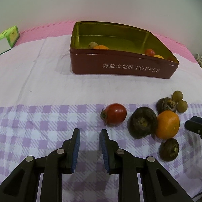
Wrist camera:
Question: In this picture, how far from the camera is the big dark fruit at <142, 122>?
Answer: about 12.1 centimetres

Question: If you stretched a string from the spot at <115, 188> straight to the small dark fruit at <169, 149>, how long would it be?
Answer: about 8.7 centimetres

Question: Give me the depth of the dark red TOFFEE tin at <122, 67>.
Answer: about 17.3 centimetres

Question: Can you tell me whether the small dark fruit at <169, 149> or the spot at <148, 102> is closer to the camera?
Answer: the small dark fruit at <169, 149>

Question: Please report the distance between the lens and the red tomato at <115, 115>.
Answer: about 12.2 centimetres

